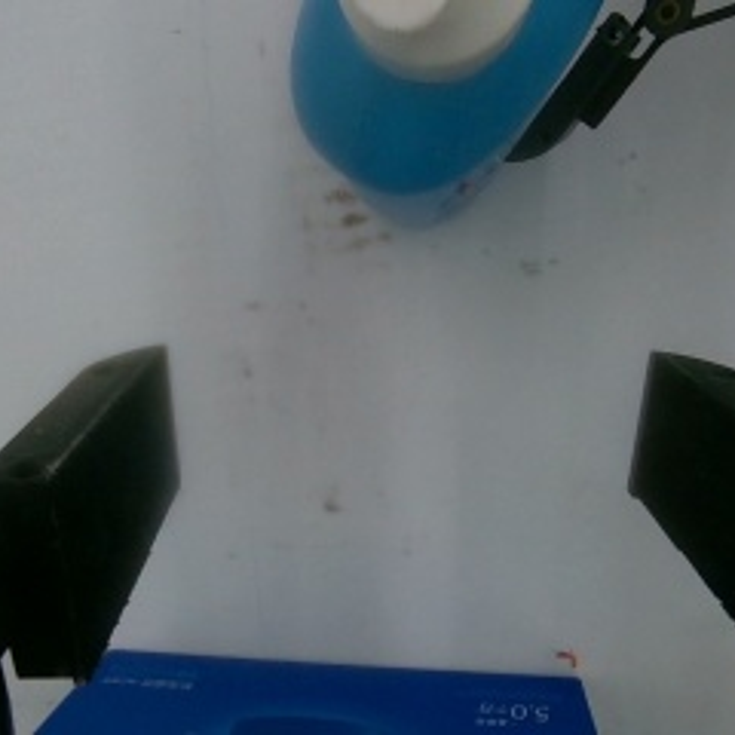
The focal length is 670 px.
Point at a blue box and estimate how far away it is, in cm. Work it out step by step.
Location: (157, 693)
Opposite edges: (71, 693), (583, 693)
Span in pixels = 583 − 71 = 512 px
Real span ≈ 24.2 cm
Depth = focal length × real span / span in pixels = 670 × 24.2 / 512 = 31.7 cm
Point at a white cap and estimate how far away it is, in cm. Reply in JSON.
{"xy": [433, 38], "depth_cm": 9.9}
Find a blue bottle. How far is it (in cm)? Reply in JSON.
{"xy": [414, 117], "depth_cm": 12.5}
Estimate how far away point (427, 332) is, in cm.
29.9
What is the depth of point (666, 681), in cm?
31.2
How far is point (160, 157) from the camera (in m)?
0.30
